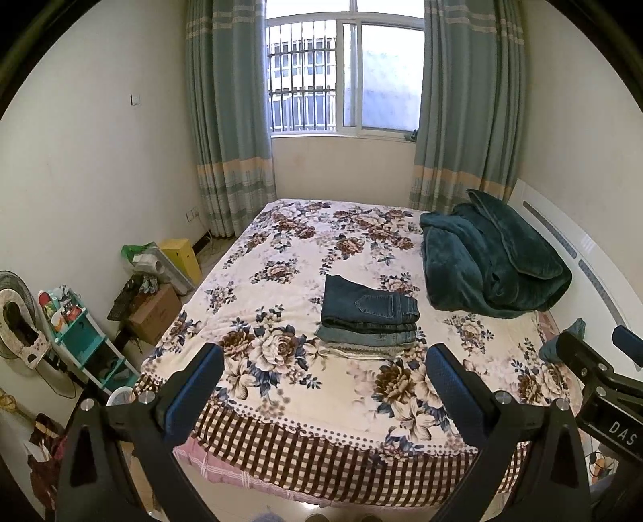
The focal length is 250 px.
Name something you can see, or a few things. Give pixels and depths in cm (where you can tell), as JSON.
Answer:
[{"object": "floral bed cover", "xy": [281, 257], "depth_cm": 116.1}, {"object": "teal shelf", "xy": [80, 333]}]

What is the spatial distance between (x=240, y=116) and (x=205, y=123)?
0.317 m

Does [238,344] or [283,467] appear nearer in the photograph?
[283,467]

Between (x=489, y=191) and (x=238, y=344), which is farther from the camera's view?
(x=489, y=191)

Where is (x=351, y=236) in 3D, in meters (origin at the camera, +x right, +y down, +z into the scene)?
(0.151, -0.198, 1.304)

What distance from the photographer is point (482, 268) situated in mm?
868

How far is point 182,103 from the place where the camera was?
1343 mm

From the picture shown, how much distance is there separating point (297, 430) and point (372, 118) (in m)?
2.050

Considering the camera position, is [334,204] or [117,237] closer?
[117,237]

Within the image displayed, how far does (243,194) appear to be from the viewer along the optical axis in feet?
5.949

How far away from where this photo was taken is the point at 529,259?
766 mm

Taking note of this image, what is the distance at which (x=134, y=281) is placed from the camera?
3.917ft

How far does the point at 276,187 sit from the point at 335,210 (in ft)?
2.228

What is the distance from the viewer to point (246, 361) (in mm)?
700

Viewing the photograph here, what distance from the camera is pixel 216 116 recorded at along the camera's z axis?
147.9cm

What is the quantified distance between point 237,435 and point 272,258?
2.691 feet

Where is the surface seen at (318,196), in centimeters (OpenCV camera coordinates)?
(-3.5, -63.2, 192.8)

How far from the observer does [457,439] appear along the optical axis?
488 millimetres
